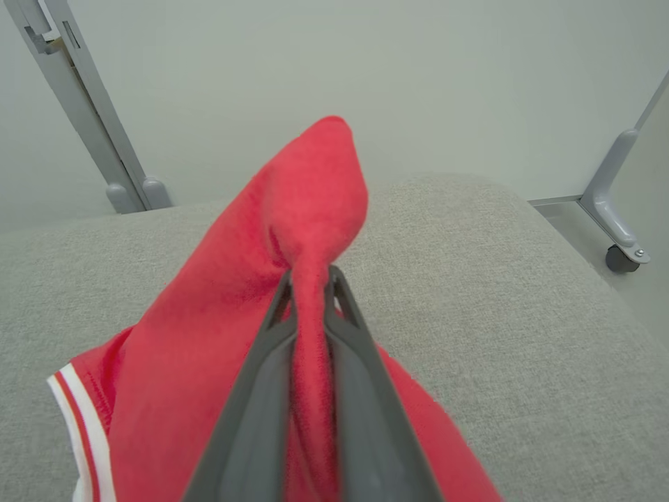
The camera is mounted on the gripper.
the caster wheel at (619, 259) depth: 81.7 cm
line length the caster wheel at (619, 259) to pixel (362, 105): 68.4 cm
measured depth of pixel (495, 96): 63.0 cm
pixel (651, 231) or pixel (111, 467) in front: Pixel (111, 467)
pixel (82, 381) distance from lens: 17.7 cm
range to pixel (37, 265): 29.7 cm
